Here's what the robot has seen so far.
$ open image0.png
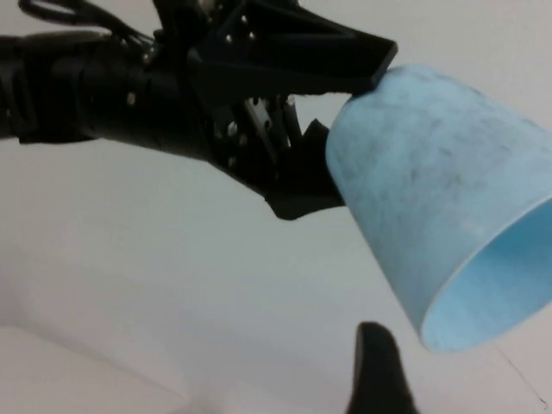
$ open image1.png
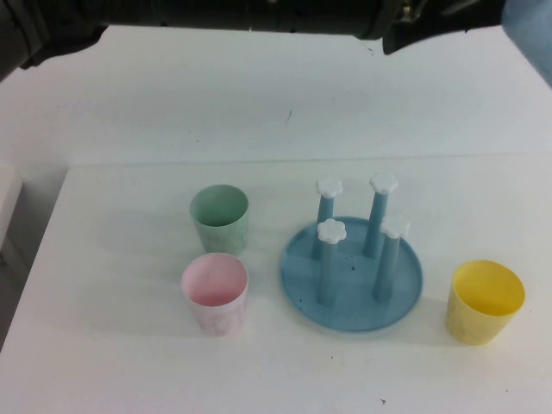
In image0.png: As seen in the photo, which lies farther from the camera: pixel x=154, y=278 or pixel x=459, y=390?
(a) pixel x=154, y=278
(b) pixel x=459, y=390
(a) pixel x=154, y=278
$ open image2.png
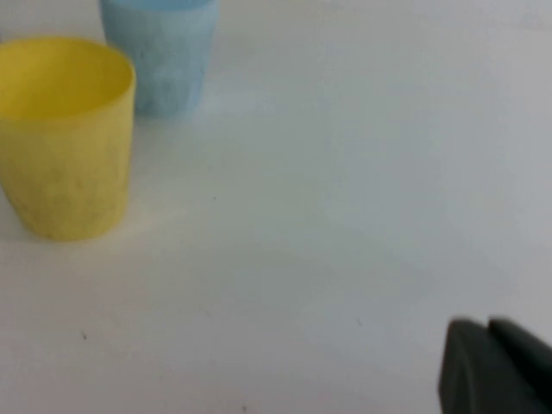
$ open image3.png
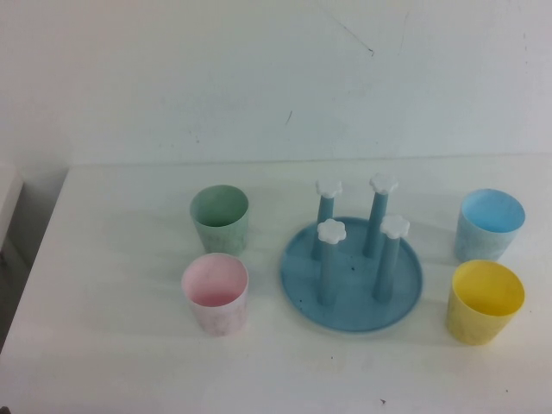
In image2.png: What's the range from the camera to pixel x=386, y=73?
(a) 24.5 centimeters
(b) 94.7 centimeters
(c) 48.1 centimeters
(c) 48.1 centimeters
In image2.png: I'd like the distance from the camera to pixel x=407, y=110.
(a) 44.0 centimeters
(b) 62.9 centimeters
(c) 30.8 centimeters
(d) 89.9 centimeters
(a) 44.0 centimeters
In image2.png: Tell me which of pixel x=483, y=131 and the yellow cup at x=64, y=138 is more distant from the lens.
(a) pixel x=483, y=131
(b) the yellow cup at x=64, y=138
(a) pixel x=483, y=131
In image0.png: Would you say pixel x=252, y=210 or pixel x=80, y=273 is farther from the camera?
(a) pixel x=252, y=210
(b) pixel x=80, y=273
(b) pixel x=80, y=273
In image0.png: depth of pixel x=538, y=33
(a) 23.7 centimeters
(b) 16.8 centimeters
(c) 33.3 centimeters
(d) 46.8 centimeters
(d) 46.8 centimeters
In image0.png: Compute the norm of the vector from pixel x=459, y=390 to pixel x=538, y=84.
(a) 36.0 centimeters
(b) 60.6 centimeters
(a) 36.0 centimeters
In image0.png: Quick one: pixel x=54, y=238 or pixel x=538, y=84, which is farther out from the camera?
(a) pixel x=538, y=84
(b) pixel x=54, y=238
(b) pixel x=54, y=238
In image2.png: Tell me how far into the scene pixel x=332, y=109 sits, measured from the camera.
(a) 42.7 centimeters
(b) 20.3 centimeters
(a) 42.7 centimeters
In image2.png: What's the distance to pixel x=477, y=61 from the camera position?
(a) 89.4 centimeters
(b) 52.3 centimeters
(b) 52.3 centimeters
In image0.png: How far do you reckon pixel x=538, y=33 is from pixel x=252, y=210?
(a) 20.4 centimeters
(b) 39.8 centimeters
(b) 39.8 centimeters
